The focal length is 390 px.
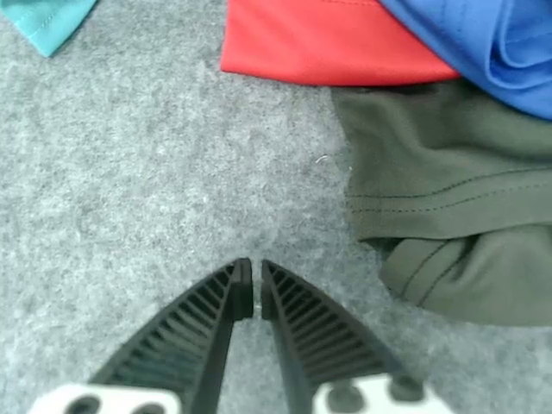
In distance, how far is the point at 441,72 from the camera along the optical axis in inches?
6.03

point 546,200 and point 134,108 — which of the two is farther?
point 134,108

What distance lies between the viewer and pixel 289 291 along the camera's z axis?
0.112m

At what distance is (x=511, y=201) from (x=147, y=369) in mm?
132

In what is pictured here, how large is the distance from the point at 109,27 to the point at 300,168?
11.4 cm

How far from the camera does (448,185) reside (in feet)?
0.488

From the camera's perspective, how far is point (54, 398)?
0.071 metres

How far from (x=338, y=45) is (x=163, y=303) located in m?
0.124

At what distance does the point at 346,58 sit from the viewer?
0.157 meters

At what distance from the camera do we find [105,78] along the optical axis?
17.8cm

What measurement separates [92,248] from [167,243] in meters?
0.030

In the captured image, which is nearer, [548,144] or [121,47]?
[548,144]

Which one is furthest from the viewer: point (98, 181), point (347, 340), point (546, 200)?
point (98, 181)

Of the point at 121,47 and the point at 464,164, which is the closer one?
the point at 464,164

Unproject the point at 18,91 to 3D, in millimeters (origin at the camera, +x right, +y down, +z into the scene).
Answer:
(-115, -52, 176)

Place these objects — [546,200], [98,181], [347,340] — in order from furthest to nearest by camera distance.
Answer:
1. [98,181]
2. [546,200]
3. [347,340]

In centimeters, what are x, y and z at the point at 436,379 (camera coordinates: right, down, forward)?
(6.0, 6.4, 14.4)

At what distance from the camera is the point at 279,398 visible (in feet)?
0.469

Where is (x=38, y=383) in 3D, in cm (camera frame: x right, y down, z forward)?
(-8.8, 6.5, 14.5)

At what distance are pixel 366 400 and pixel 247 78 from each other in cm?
14.4

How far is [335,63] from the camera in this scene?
6.22 inches

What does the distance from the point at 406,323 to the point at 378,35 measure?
0.373 feet

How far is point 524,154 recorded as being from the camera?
0.149 meters
